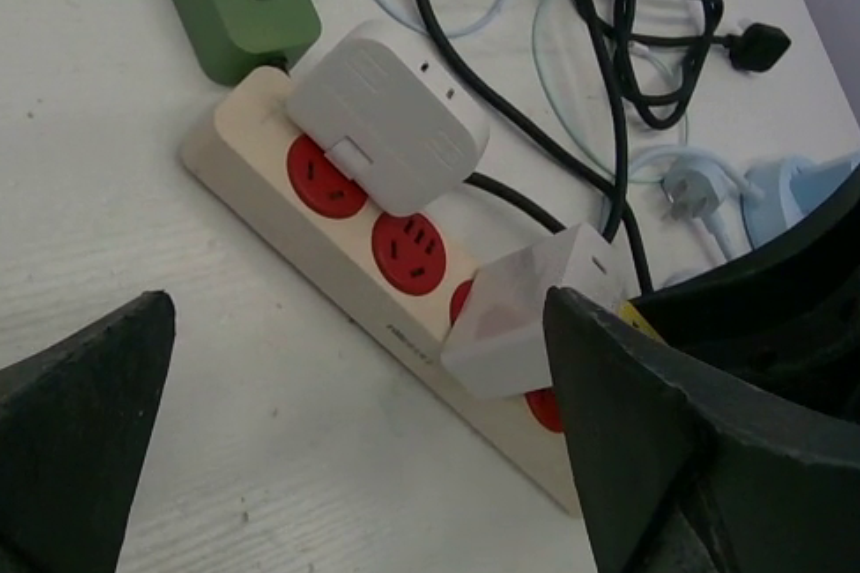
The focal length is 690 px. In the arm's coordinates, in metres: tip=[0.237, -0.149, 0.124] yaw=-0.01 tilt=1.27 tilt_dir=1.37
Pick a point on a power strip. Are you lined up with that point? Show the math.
Power strip: pixel (392, 272)
Where the gripper would land if it went straight down: (191, 358)
Error right in the image ≈ 0.064 m
Error up in the image ≈ 0.034 m
Image right, in the arm's axes = (cos(yaw), sin(yaw)) = (cos(-0.01), sin(-0.01)) = (1.000, -0.010)
Image up, in the arm's axes = (-sin(yaw), cos(yaw)) = (0.010, 1.000)
Move = error right × image right + error up × image up = 0.064 × (1.000, -0.010) + 0.034 × (0.010, 1.000) = (0.064, 0.033) m
New position = tip + move = (0.237, -0.149) + (0.064, 0.033) = (0.301, -0.116) m
Length of the move = √(0.064² + 0.033²) = 0.072 m
Lined up (within 0.02 m)? 0.072 ≥ 0.02, so no
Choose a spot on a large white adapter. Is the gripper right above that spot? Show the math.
Large white adapter: pixel (388, 113)
Where the gripper would land if it went straight down: (191, 358)
Error right in the image ≈ 0.038 m
Error up in the image ≈ 0.077 m
Image right, in the arm's axes = (cos(yaw), sin(yaw)) = (cos(-0.01), sin(-0.01)) = (1.000, -0.010)
Image up, in the arm's axes = (-sin(yaw), cos(yaw)) = (0.010, 1.000)
Move = error right × image right + error up × image up = 0.038 × (1.000, -0.010) + 0.077 × (0.010, 1.000) = (0.039, 0.077) m
New position = tip + move = (0.237, -0.149) + (0.039, 0.077) = (0.276, -0.072) m
Length of the move = √(0.039² + 0.077²) = 0.086 m
Lined up (within 0.02 m)? 0.086 ≥ 0.02, so no
